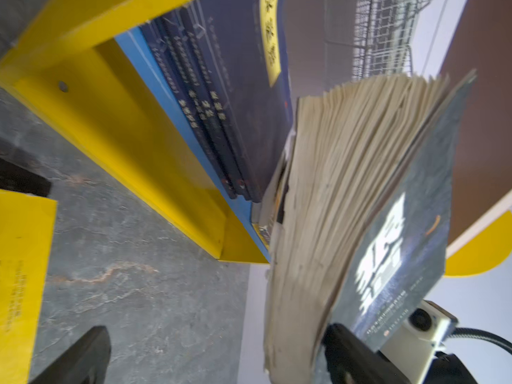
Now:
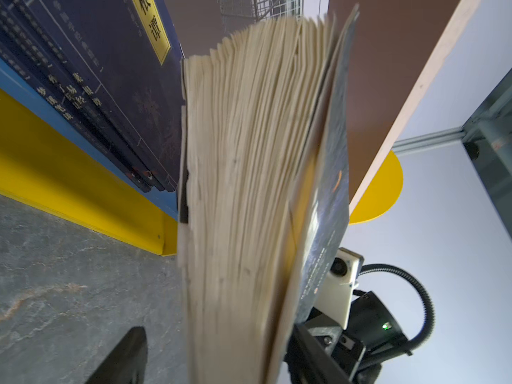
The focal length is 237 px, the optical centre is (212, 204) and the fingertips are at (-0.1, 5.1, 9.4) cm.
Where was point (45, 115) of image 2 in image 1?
[176, 122]
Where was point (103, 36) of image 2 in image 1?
[237, 62]
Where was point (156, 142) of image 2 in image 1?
[254, 155]
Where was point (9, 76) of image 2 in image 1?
[164, 89]
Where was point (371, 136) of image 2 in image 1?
[487, 186]
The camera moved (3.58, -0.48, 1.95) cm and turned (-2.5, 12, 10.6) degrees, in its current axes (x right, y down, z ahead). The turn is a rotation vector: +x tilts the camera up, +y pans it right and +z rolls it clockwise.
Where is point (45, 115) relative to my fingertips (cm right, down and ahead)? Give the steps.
Match in image 1: (176, 122)
Lens distortion: small
With the camera's turn undone = (176, 122) rotated by (2.5, -12, -10.6) degrees = (105, 118)
Disparity in x = 105 - 45 = 60 px
Pixels from centre = 105 - 212 = -107 px
Depth = (focal length × move right - pixels from centre × move ahead) / disparity = (237 × 3.58 - (-107) × 1.95) / 60 = (848.46 - (-208.65)) / 60 = 1057.11 / 60 = 17.6 cm
Right of the camera ≈ -12.5 cm
Down from the camera ≈ -6.2 cm
Offset = (right, down, depth) - fingertips = (-12.5, -6.2, 17.6) - (-0.1, 5.1, 9.4) = (-12.4, -11.3, 8.2) cm
Between the fingers? no
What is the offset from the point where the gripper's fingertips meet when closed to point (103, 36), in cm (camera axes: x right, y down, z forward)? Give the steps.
Match in image 1: (237, 62)
Lens distortion: small
With the camera's turn undone = (237, 62) rotated by (2.5, -12, -10.6) degrees = (159, 48)
Disparity in x = 159 - 103 = 56 px
Pixels from centre = 159 - 212 = -53 px
Depth = (focal length × move right - pixels from centre × move ahead) / disparity = (237 × 3.58 - (-53) × 1.95) / 56 = (848.46 - (-103.35)) / 56 = 951.81 / 56 = 17.0 cm
Right of the camera ≈ -7.8 cm
Down from the camera ≈ -11.3 cm
Offset = (right, down, depth) - fingertips = (-7.8, -11.3, 17.0) - (-0.1, 5.1, 9.4) = (-7.7, -16.4, 7.6) cm
Between the fingers? no
